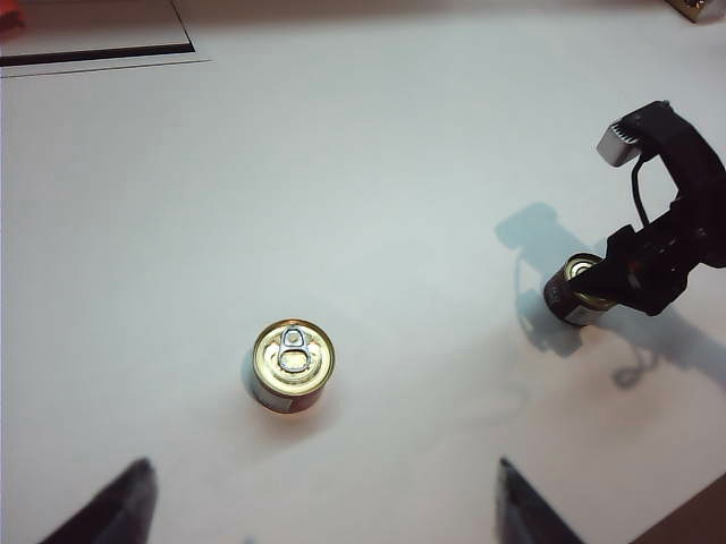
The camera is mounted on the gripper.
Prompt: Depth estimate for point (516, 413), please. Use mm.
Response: Seen from the camera, point (516, 413) lies at a depth of 397 mm.

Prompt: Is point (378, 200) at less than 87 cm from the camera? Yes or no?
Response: yes

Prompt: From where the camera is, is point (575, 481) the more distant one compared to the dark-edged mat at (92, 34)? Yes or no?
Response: no

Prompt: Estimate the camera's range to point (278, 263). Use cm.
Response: Seen from the camera, point (278, 263) lies at a depth of 41.8 cm.

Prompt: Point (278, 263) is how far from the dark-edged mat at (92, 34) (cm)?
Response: The real-world distance between the dark-edged mat at (92, 34) and point (278, 263) is approximately 31.6 cm.

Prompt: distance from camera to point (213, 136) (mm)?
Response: The depth of point (213, 136) is 476 mm.

